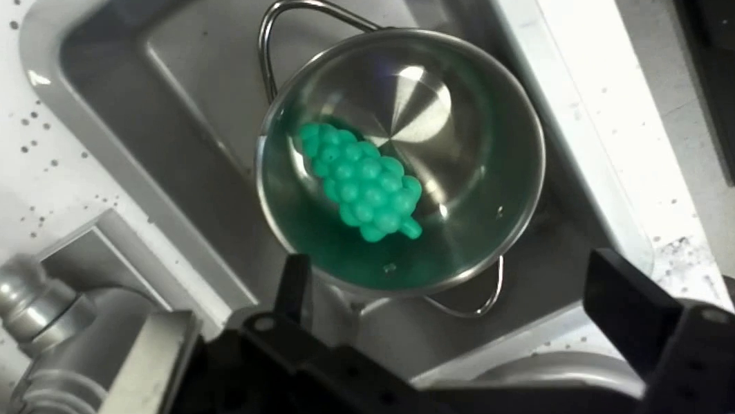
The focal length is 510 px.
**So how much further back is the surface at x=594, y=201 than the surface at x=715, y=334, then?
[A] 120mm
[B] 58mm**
[A] 120mm

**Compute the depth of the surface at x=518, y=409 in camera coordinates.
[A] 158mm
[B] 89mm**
[B] 89mm

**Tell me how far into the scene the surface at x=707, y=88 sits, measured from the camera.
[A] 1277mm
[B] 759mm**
[B] 759mm

